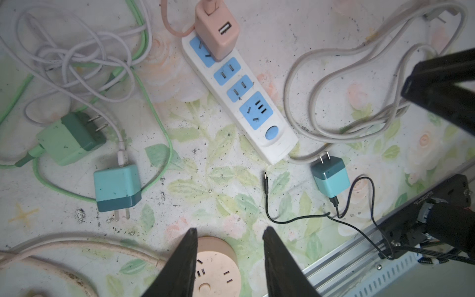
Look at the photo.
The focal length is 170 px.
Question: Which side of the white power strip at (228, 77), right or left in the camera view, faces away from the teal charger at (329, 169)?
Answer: left

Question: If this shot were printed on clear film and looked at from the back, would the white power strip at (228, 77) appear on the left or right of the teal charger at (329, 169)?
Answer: right

